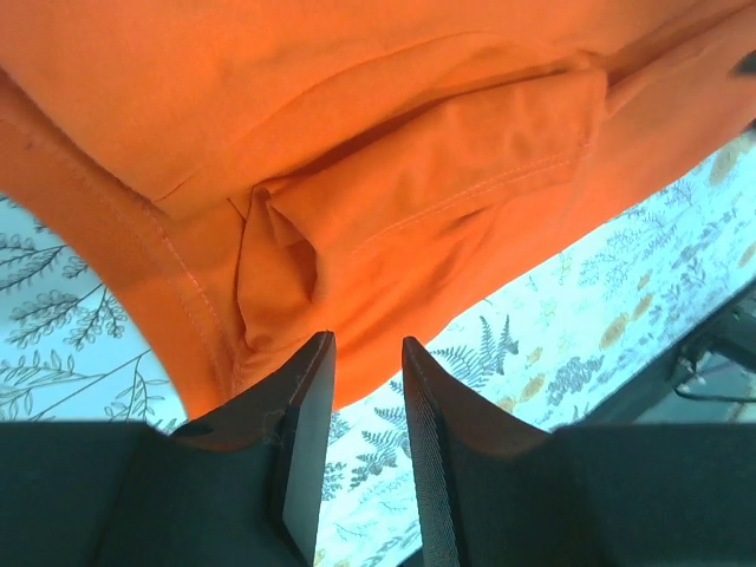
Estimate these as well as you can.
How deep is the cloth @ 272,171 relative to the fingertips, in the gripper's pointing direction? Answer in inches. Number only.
2.0
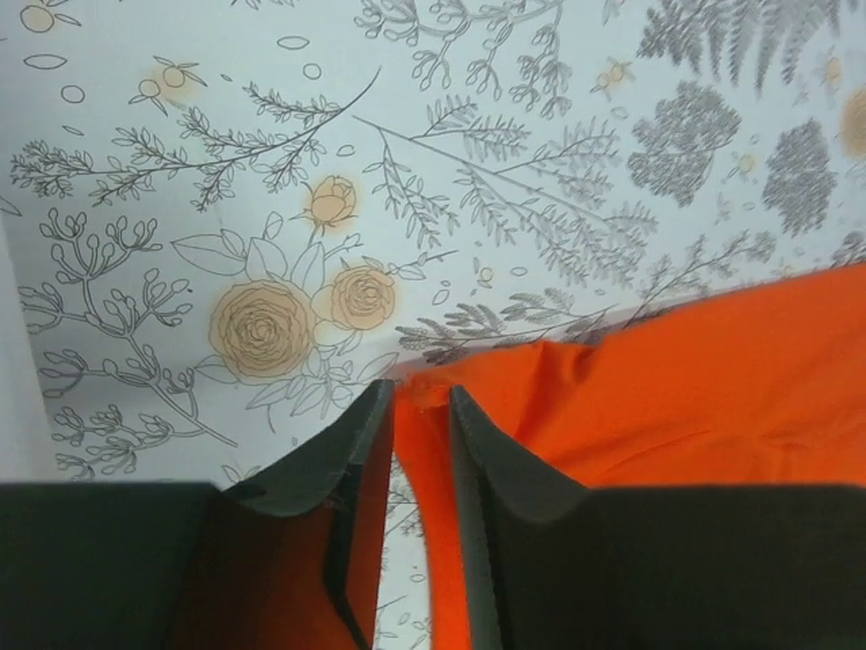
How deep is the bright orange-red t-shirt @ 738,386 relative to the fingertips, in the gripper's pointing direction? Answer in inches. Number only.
3.2
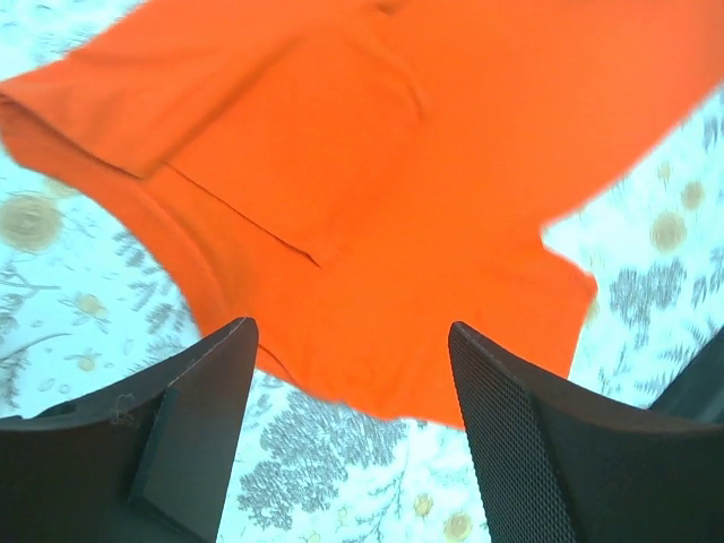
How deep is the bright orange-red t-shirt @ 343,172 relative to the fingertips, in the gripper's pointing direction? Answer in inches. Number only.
7.4
